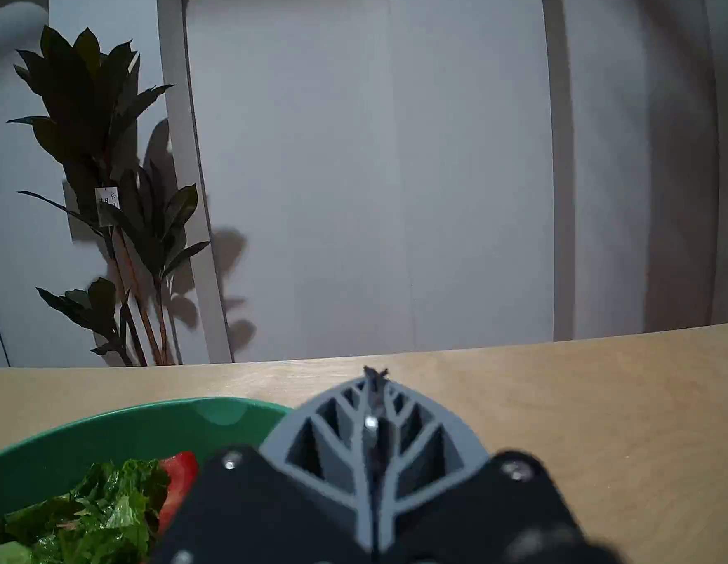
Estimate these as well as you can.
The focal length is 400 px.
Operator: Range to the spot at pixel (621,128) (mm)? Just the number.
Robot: 1391
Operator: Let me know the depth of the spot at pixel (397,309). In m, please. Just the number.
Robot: 1.62
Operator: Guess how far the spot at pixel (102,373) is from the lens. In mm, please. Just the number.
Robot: 488
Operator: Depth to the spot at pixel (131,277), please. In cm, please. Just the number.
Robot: 134
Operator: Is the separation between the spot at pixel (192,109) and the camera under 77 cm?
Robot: no
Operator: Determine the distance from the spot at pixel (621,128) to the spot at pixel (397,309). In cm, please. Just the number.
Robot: 111
